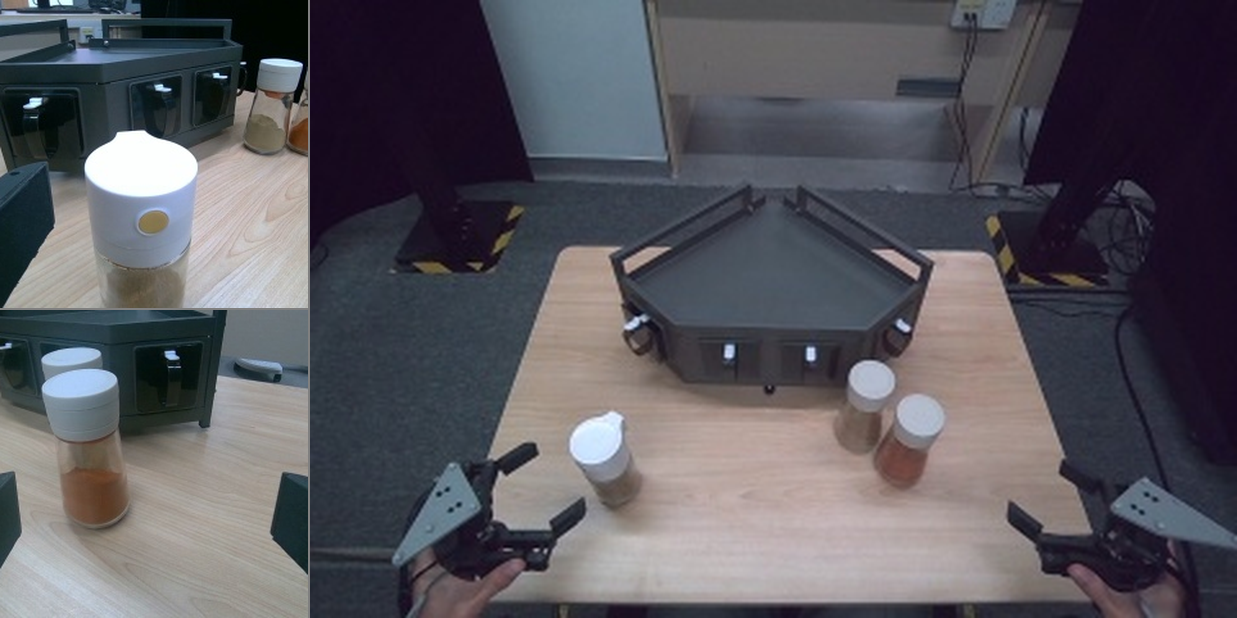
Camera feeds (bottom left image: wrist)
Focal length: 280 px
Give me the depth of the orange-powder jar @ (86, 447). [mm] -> 229
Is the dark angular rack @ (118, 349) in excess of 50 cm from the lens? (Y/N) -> N
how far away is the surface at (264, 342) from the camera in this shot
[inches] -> 63.5
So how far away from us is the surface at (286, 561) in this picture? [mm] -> 267
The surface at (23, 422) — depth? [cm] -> 47.9
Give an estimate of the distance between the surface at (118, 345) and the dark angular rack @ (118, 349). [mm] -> 4
